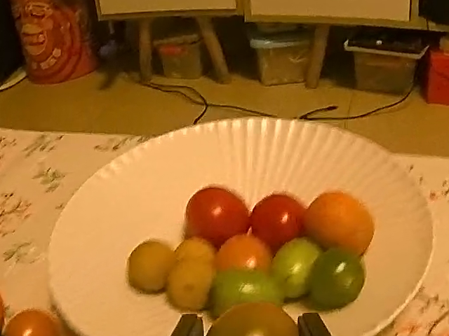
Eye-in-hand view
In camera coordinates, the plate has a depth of 32 centimetres.
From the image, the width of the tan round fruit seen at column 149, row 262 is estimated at 2 centimetres.
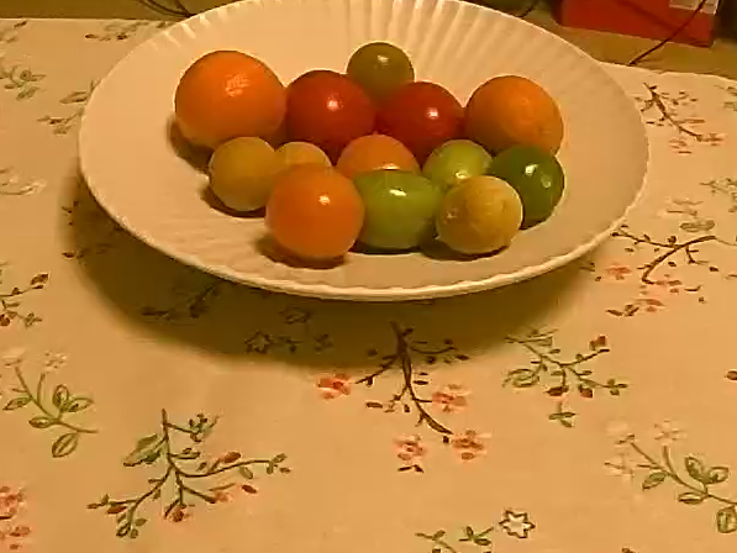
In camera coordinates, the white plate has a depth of 31 centimetres.
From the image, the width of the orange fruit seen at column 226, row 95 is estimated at 4 centimetres.
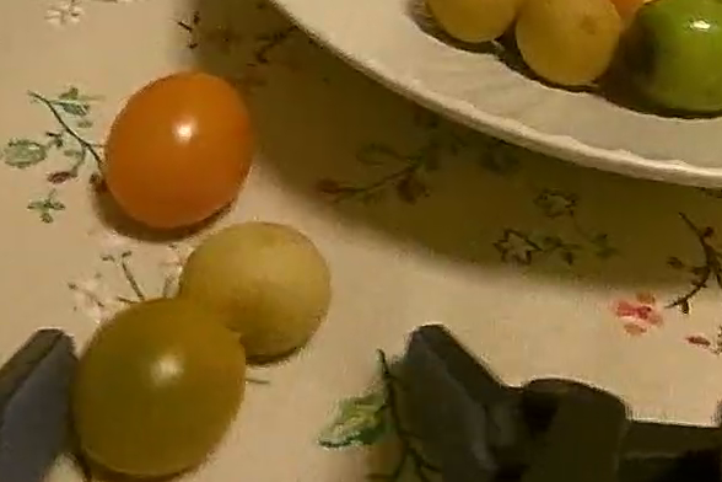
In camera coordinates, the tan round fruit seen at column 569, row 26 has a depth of 19 centimetres.
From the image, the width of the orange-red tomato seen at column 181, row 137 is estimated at 3 centimetres.
